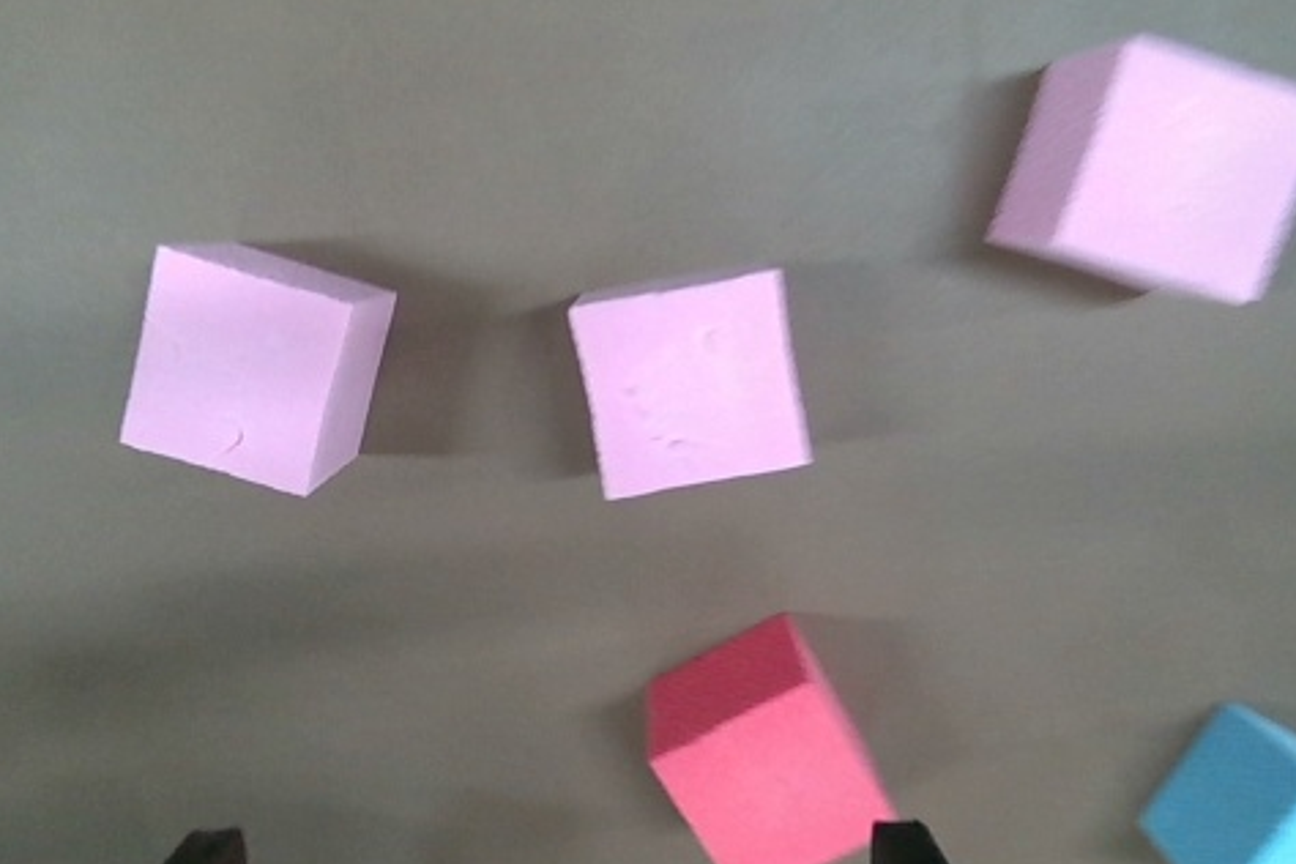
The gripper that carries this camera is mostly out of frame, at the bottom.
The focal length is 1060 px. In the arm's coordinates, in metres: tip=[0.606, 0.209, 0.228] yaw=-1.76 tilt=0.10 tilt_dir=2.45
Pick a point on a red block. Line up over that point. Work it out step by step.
Red block: at (775, 756)
Spot straight below the gripper: (624, 496)
Offset right in the image: about 0.051 m
Offset up in the image: about -0.073 m
Image right, in the arm's axes = (cos(yaw), sin(yaw)) = (cos(-1.76), sin(-1.76)) = (-0.188, -0.982)
Image up, in the arm's axes = (-sin(yaw), cos(yaw)) = (0.982, -0.188)
Move = offset right * image right + offset up * image up = 0.051 * (-0.188, -0.982) + (-0.073) * (0.982, -0.188) = (-0.081, -0.036) m
Goal = tip + move = (0.606, 0.209) + (-0.081, -0.036) = (0.525, 0.173) m
Distance to move = sqrt((-0.081)^2 + (-0.036)^2) = 0.089 m
Lined up to begin with (within 0.02 m)? 0.089 >= 0.02, so no
